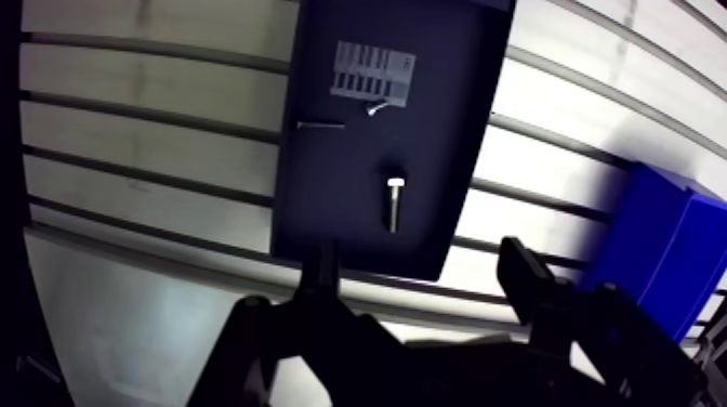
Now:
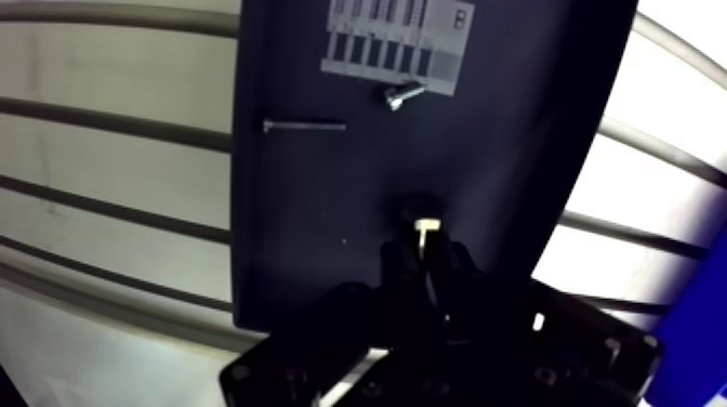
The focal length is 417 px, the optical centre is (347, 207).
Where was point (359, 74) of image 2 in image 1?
[351, 95]
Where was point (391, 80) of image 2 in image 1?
[369, 99]
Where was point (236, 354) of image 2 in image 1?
[264, 294]
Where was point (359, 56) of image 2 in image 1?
[351, 85]
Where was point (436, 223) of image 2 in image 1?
[402, 182]
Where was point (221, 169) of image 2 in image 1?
[268, 154]
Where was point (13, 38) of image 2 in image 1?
[123, 62]
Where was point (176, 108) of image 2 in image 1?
[241, 115]
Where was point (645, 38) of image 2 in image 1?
[531, 65]
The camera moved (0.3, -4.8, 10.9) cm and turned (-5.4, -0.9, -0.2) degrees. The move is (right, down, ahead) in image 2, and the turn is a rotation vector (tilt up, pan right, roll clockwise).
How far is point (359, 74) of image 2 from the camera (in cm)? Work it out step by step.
In image 1: (351, 95)
Lens distortion: small
Without the rotation = (351, 95) rotated by (5.4, 0.9, 0.2) degrees = (358, 52)
Shift in y = 52 − 74 = -22 px
Pixels from centre = 52 − 207 = -155 px
Depth = (focal length × move down − pixels from centre × move ahead) ÷ shift = (417 × (-4.8) − (-155) × 10.9) ÷ (-22) = (-2001.6 − (-1689.5)) ÷ (-22) = -312.1 ÷ (-22) = 14.2 cm
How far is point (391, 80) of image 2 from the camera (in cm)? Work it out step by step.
In image 1: (369, 99)
Lens distortion: small
Without the rotation = (369, 99) rotated by (5.4, 0.9, 0.2) degrees = (377, 56)
Shift in y = 56 − 80 = -24 px
Pixels from centre = 56 − 207 = -151 px
Depth = (focal length × move down − pixels from centre × move ahead) ÷ shift = (417 × (-4.8) − (-151) × 10.9) ÷ (-24) = (-2001.6 − (-1645.9)) ÷ (-24) = -355.7 ÷ (-24) = 14.8 cm
